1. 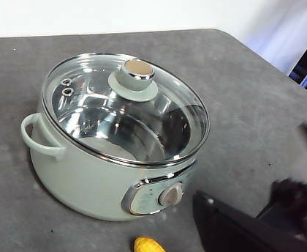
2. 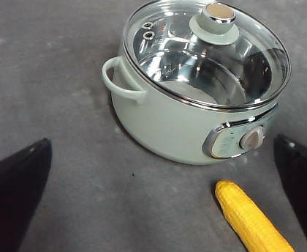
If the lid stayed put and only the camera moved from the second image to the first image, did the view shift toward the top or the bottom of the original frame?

the top

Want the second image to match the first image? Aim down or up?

up

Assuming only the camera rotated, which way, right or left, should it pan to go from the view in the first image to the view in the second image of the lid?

left

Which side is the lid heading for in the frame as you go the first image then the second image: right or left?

right

